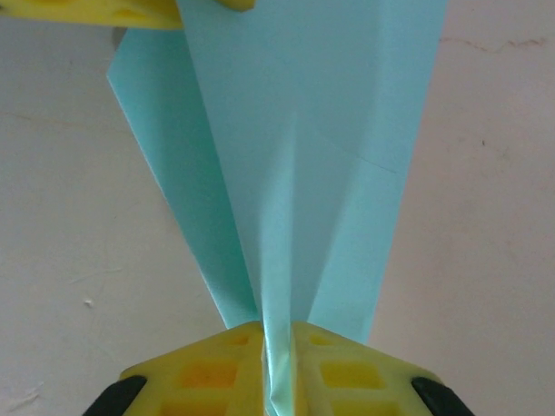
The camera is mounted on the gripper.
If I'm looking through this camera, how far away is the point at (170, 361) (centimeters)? 6.9
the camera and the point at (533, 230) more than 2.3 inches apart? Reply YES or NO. YES
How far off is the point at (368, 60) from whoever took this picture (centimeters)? 12.1
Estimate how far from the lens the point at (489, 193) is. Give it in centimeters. 12.4
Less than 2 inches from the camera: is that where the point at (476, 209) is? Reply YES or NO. NO
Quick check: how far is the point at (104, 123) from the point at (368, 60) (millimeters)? 87
